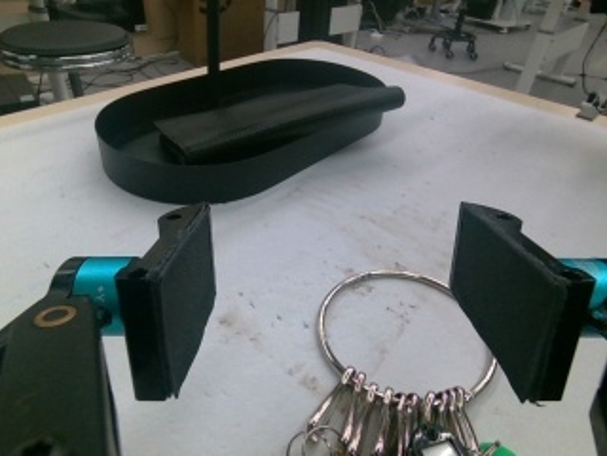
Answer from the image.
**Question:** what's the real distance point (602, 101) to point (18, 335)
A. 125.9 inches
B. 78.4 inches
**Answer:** A. 125.9 inches

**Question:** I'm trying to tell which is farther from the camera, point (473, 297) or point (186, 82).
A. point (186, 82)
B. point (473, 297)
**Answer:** A. point (186, 82)

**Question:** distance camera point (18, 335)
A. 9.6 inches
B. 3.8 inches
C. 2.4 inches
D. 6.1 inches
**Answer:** C. 2.4 inches

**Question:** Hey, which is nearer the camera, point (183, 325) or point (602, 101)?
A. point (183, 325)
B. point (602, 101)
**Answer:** A. point (183, 325)

